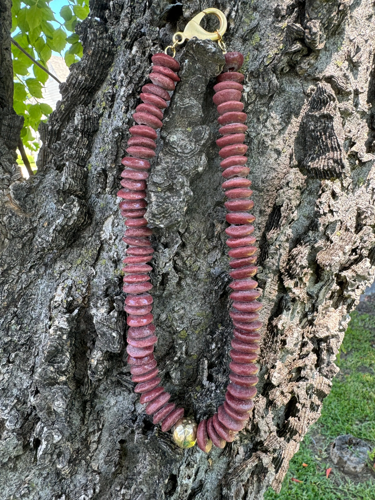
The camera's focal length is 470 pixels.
Q1. How much length does the necklace at (237,248) have? Roughly is fine. Answer in a sentence.
A1. Physically, the necklace at (237,248) is about 0.22 m in length.

Q2. How much length does the gold lobster clasp have? Roughly is fine. Answer in a sentence.
A2. Physically, the gold lobster clasp is about 0.03 m in length.

Q3. depth of the red clay disc bead at (203,437)
Roughly is fine. Answer in a sentence.
A3. The red clay disc bead at (203,437) appears at a camera distance of 0.25 m.

Q4. Now find how far the hammered gold bead at (185,432) is from the necklace at (237,248). Roughly is fine. Answer in a sentence.
A4. The actual distance between the necklace at (237,248) and the hammered gold bead at (185,432) is close to 0.10 m.

Q5. From the gold lobster clasp at (199,30), how far is the red clay disc bead at (203,437)? Roughly is fine. Answer in a sentence.
A5. distance from the gold lobster clasp at (199,30) to the red clay disc bead at (203,437) is roughly 0.21 m

